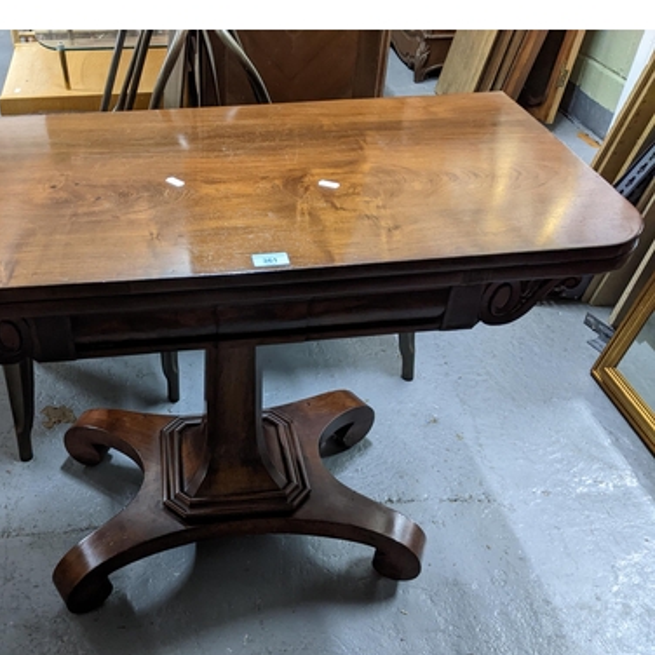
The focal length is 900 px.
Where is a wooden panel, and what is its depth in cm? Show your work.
Position in the image: (305, 65)
Edges: (216, 70), (387, 60)
Apparent size = sqrt((387 - 216)^2 + (70 - 60)^2) = 171 px
True size ≈ 32.4 cm
Depth = focal length * true size / apparent size = 900 * 32.4 / 171 = 170.5 cm
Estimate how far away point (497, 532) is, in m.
1.437
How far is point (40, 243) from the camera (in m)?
1.053
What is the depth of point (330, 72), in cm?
170.8
